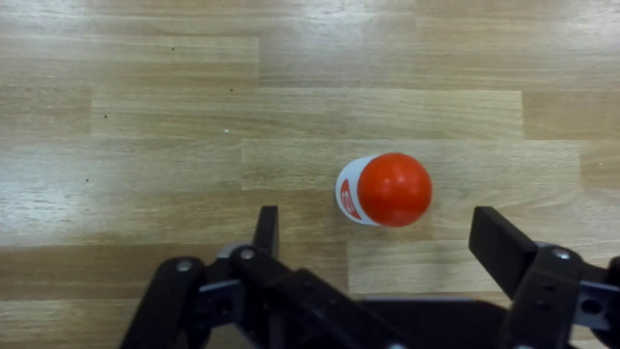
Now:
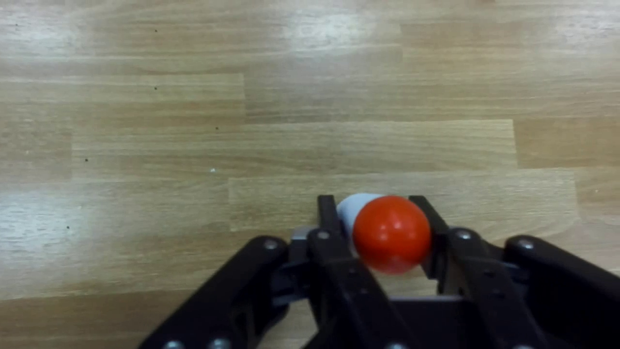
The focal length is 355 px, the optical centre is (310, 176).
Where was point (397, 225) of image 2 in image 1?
[400, 179]
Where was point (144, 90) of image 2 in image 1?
[161, 50]
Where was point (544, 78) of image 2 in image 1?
[554, 51]
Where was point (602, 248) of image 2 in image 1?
[603, 220]
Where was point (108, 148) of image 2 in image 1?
[127, 106]
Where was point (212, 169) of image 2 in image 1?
[226, 130]
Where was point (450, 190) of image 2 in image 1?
[457, 158]
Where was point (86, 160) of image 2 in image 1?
[105, 116]
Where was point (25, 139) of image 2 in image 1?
[47, 95]
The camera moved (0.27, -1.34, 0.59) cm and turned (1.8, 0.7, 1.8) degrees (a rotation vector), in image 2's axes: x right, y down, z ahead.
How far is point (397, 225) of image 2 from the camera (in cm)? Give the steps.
Same point in image 1: (400, 179)
Lens distortion: small
With the camera's turn undone = (400, 179) rotated by (-1.8, -0.7, -1.8) degrees = (396, 187)
Disparity in y = 187 - 225 = -38 px
Pixels from centre = 187 - 176 = 11 px
Depth = (focal length × move down - pixels from centre × move ahead) / disparity = (355 × (-1.34) - 11 × 0.59) / (-38) = (-475.7 - 6.49) / (-38) = -482.19 / (-38) = 12.7 cm
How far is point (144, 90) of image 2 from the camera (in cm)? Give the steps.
Same point in image 1: (161, 50)
Lens distortion: small
With the camera's turn undone = (161, 50) rotated by (-1.8, -0.7, -1.8) degrees = (154, 67)
Disparity in y = 67 - 90 = -23 px
Pixels from centre = 67 - 176 = -109 px
Depth = (focal length × move down - pixels from centre × move ahead) / disparity = (355 × (-1.34) - (-109) × 0.59) / (-23) = (-475.7 - (-64.31)) / (-23) = -411.39 / (-23) = 17.9 cm
